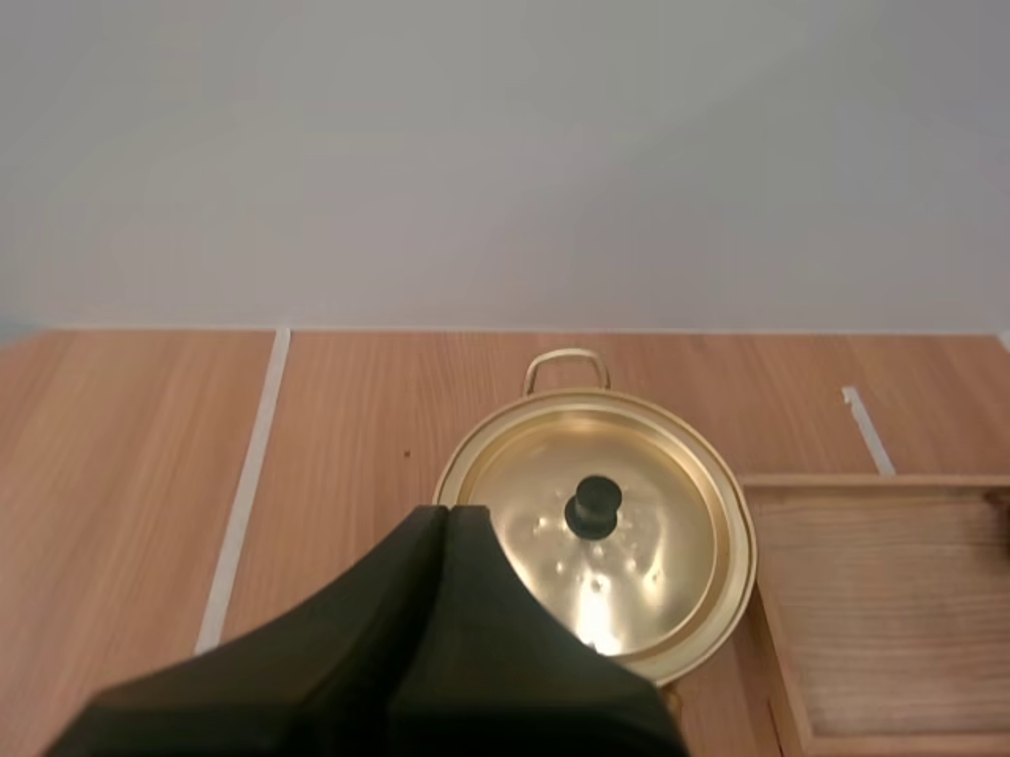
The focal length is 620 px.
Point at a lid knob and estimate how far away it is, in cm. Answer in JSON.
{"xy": [591, 511], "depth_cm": 29.9}
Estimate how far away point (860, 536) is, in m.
0.395
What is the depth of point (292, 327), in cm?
49.5
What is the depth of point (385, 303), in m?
0.477
